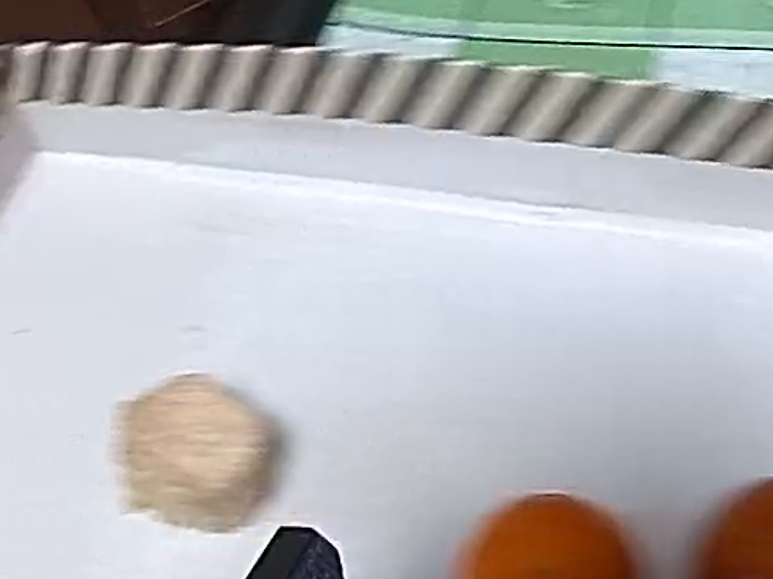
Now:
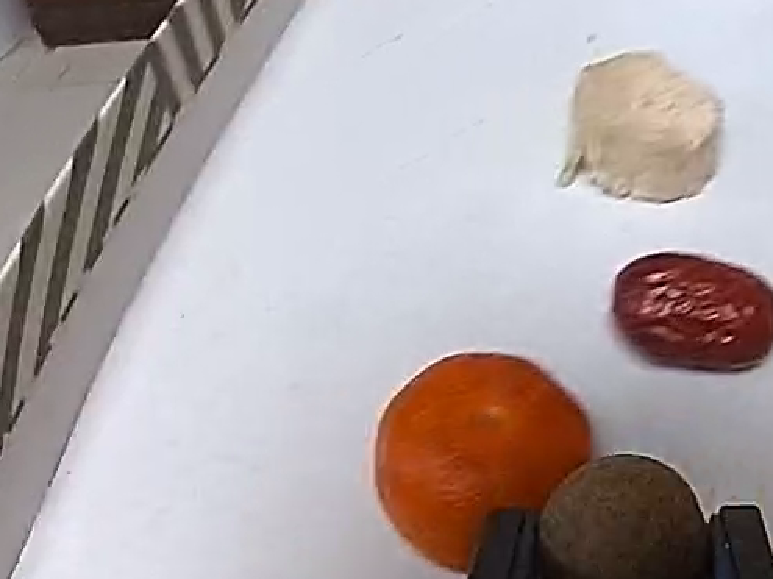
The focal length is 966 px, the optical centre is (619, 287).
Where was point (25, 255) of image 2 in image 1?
out of view
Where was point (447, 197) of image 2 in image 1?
[37, 521]
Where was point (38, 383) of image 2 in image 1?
out of view
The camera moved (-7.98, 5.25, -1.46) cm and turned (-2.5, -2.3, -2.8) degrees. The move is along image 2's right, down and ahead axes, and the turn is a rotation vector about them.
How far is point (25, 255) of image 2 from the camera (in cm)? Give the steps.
Match in image 1: out of view, so can't triangulate
Estimated depth ≈ 13.2 cm
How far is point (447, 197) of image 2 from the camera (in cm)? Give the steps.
Match in image 1: (37, 521)
Lens distortion: too large to triangulate
Estimated depth ≈ 18.8 cm
